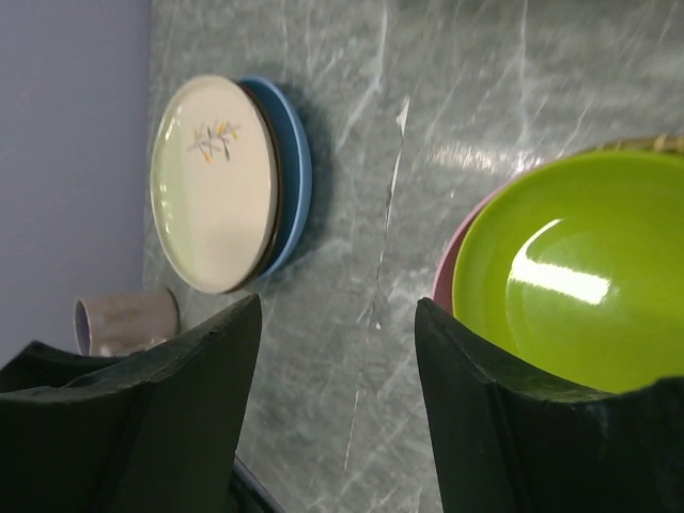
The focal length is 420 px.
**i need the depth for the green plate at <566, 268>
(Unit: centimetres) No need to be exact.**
21

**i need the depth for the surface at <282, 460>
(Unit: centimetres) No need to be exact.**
45

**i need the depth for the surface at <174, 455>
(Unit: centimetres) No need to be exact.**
8

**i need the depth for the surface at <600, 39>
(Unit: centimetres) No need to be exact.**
21

